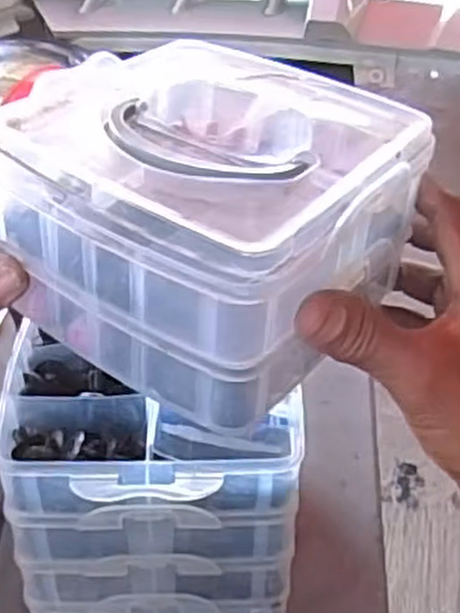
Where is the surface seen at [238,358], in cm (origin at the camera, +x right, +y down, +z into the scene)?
(0.3, 1.9, 29.1)

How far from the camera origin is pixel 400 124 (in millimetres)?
345

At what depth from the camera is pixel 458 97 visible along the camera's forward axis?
2.484m

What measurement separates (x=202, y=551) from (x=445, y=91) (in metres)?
2.376

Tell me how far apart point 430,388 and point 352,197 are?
0.077m

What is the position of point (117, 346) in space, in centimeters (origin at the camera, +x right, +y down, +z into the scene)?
(-4.6, 1.7, 32.5)

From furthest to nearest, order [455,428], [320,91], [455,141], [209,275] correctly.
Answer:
[455,141], [320,91], [455,428], [209,275]

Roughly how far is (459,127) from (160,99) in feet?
6.883

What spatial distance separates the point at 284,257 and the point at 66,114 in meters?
0.128

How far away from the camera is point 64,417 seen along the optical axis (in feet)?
1.335

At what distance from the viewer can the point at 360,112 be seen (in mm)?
351

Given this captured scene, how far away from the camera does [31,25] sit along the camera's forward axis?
1071 mm

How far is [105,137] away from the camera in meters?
0.324

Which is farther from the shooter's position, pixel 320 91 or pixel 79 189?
pixel 320 91

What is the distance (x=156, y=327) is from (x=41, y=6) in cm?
87.5

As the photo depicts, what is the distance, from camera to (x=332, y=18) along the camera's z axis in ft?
3.182

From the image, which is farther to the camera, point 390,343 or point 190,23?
point 190,23

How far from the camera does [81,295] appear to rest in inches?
12.55

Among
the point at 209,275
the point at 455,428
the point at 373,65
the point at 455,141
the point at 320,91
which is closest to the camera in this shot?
the point at 209,275

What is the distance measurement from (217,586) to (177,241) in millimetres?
217

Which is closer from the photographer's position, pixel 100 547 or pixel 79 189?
pixel 79 189

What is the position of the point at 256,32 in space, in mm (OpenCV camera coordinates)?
(35, -359, 1020)

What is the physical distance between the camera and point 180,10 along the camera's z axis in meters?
1.058
